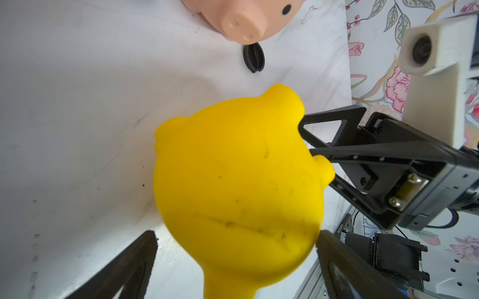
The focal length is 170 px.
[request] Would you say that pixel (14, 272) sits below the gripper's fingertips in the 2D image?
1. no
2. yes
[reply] 2.
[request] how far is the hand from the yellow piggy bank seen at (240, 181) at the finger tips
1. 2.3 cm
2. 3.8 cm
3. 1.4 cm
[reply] 2.
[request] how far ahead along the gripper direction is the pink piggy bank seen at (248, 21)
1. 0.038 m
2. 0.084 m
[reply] 2.
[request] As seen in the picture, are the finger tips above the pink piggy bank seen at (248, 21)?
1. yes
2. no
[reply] 2.
